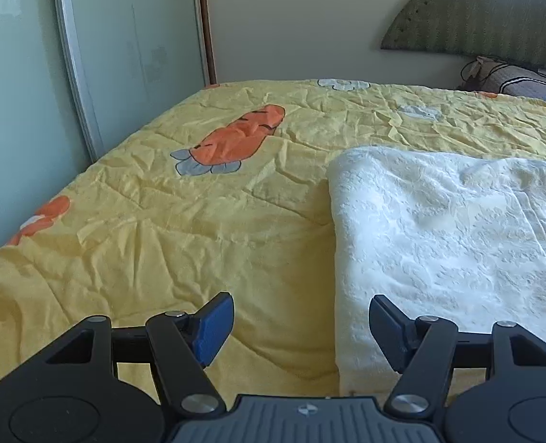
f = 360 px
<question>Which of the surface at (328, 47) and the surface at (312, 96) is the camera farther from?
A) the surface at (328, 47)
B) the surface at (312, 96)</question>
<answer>A</answer>
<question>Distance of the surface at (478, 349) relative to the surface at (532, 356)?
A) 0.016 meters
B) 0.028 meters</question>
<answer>A</answer>
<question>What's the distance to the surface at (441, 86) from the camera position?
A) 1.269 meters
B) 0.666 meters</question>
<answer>A</answer>
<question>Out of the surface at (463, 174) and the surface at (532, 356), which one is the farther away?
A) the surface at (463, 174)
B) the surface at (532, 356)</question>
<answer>A</answer>
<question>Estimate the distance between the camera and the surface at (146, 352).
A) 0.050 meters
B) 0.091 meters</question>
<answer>B</answer>
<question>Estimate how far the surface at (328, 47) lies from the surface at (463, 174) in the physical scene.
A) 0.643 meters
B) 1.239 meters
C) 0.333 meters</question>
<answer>B</answer>
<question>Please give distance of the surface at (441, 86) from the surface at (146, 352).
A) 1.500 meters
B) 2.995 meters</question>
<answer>A</answer>
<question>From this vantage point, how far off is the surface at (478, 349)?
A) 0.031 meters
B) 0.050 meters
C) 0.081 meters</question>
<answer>C</answer>
